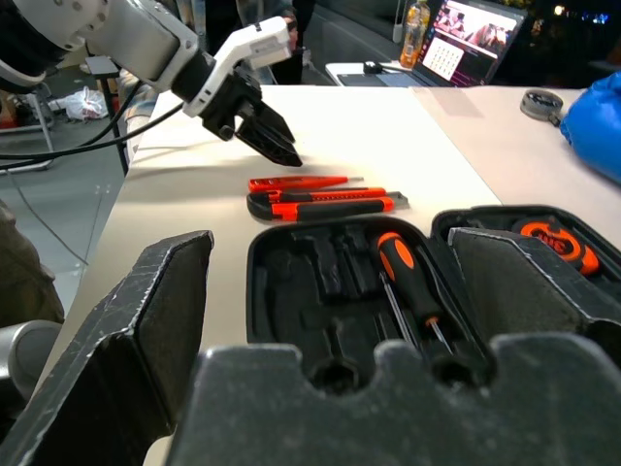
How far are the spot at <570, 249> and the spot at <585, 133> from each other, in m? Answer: Between the spot at <570, 249> and the spot at <585, 133>, the distance is 0.205 meters.
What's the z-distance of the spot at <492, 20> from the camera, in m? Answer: From the lens, the spot at <492, 20> is about 0.892 meters away.
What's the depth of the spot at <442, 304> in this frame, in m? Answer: Seen from the camera, the spot at <442, 304> lies at a depth of 0.257 meters.
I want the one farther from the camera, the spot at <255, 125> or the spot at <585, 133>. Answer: Of the spot at <255, 125> and the spot at <585, 133>, the more distant from the viewpoint is the spot at <585, 133>.
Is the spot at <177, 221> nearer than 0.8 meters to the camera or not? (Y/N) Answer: Y
